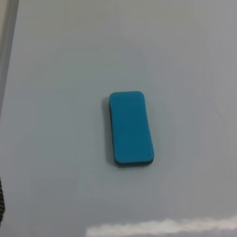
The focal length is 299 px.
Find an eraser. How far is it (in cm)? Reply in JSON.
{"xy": [130, 127], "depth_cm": 38.6}
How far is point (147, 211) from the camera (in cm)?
35.9
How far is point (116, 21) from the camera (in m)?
0.478
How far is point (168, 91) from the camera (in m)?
0.420
